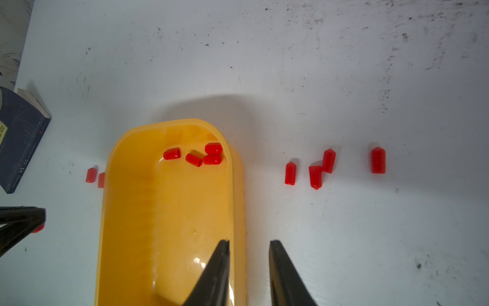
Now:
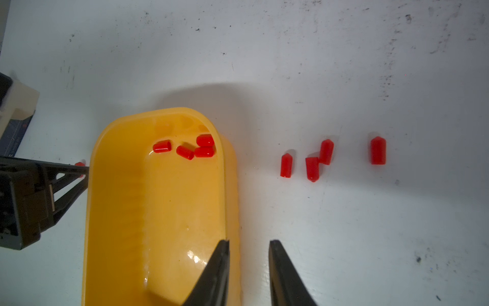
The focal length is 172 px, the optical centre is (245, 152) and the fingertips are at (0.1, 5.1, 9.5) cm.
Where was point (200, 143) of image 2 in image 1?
[208, 151]
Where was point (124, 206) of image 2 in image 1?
[135, 211]
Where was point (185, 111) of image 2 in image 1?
[196, 122]
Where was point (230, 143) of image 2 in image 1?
[237, 152]
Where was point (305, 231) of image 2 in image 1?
[308, 237]
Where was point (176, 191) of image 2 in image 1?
[185, 197]
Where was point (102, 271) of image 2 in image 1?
[113, 273]
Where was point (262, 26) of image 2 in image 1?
[268, 42]
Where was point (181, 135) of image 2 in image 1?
[190, 143]
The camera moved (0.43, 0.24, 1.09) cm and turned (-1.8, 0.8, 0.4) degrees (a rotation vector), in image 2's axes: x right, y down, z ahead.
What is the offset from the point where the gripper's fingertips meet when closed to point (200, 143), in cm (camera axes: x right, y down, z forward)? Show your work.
Same point in image 1: (208, 151)
Lens distortion: small
Corrected for the turn = (208, 151) rotated by (1.8, -0.8, -0.4) degrees = (205, 146)
Shift in x = 205 - 200 = 5 px, too small to triangulate
Depth by eye: about 21.7 cm
Right of the camera = (x - centre x) * depth / focal length = (200 - 245) * 21.7 / 172 = -5.7 cm
Down from the camera = (y - centre y) * depth / focal length = (143 - 152) * 21.7 / 172 = -1.1 cm
From the fingertips = (right, down, depth) - fingertips = (-5.7, -1.1, 21.7) - (0.1, 5.1, 9.5) = (-5.8, -6.2, 12.2) cm
Between the fingers? no
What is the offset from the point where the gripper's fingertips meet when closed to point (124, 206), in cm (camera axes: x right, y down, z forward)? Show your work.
Same point in image 1: (135, 211)
Lens distortion: small
Corrected for the turn = (135, 211) rotated by (1.8, -0.8, -0.4) degrees = (133, 206)
Shift in x = 133 - 124 = 9 px, too small to triangulate
Depth by eye: about 21.7 cm
Right of the camera: about -15.3 cm
Down from the camera: about 6.4 cm
From the fingertips = (right, down, depth) - fingertips = (-15.3, 6.4, 21.7) - (0.1, 5.1, 9.5) = (-15.4, 1.3, 12.2) cm
Between the fingers? no
